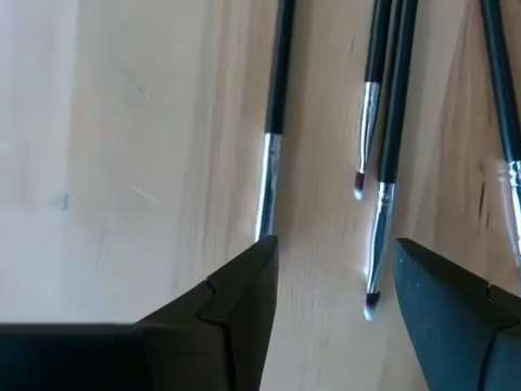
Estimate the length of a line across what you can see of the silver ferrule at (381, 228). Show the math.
True size ~ 4.1 cm
Edges: (372, 292), (388, 183)
Apparent size = sqrt((388 - 372)**2 + (292 - 183)**2) = 110 px
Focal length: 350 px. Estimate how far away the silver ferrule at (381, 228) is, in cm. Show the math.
Distance = focal length * true size / apparent size = 350 * 4.1 / 110 = 13.0 cm
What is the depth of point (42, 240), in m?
0.138
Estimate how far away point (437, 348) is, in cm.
7.7
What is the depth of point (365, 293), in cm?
13.1
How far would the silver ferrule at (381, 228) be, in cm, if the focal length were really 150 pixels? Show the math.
Distance = focal length * true size / apparent size = 150 * 4.1 / 110 = 5.6 cm
